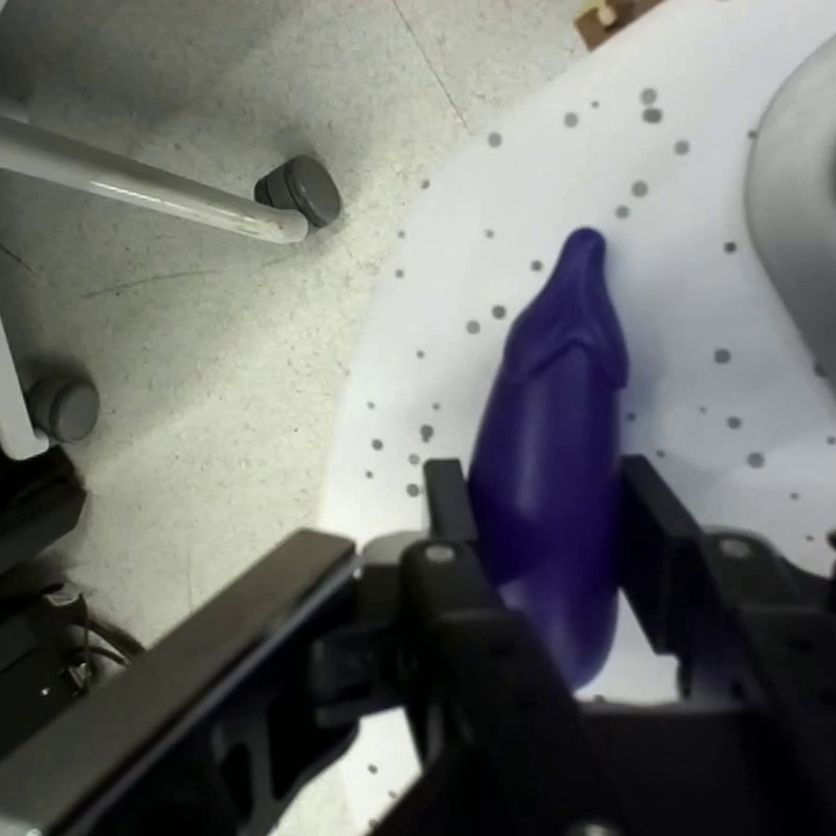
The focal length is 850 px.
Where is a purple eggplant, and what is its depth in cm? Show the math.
Pixel: (552, 446)
Endpoints: (471, 459), (620, 458)
Apparent size = √((620 - 471)² + (459 - 458)²) = 149 px
True size ≈ 2.7 cm
Distance from the camera = focal length × true size / apparent size = 850 × 2.7 / 149 = 15.4 cm
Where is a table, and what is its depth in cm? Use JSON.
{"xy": [691, 303], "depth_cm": 16.4}
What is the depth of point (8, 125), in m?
0.662
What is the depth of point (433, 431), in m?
0.189
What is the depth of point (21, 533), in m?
0.804
